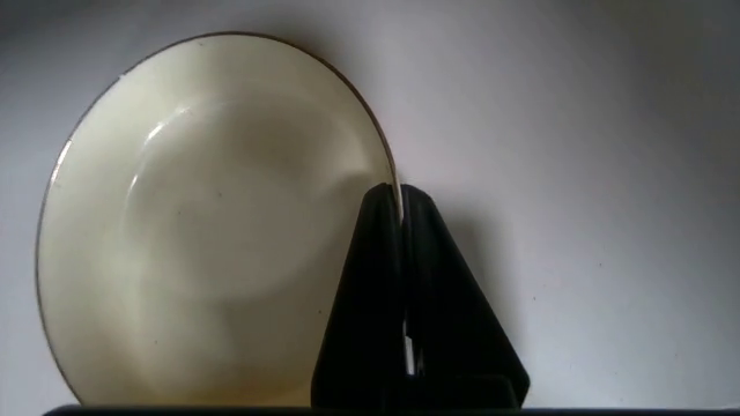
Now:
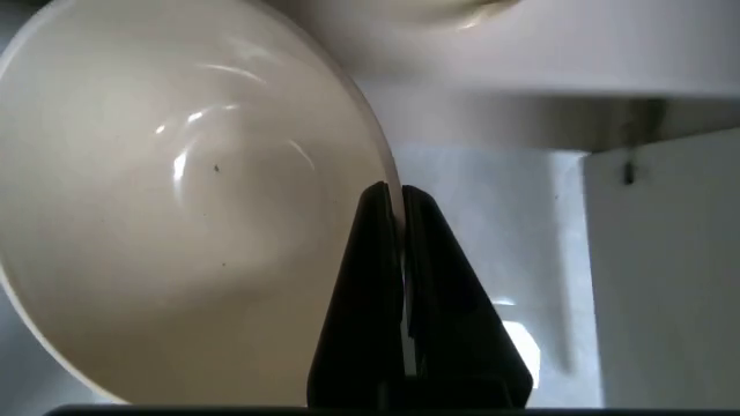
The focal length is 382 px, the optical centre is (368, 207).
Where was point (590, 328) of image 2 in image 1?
out of view
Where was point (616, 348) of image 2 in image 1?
out of view
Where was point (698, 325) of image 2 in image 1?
out of view
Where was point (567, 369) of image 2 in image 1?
out of view
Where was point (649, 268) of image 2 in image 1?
out of view
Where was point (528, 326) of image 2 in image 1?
out of view
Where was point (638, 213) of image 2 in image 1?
out of view
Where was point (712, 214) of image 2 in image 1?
out of view
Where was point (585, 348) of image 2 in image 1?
out of view
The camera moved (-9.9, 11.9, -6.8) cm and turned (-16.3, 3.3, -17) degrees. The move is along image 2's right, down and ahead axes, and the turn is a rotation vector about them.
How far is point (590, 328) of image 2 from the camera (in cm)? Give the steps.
In image 1: out of view, so can't triangulate
Depth by eye ≈ 62.1 cm
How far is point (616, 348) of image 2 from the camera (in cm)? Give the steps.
In image 1: out of view, so can't triangulate
Depth by eye ≈ 43.5 cm
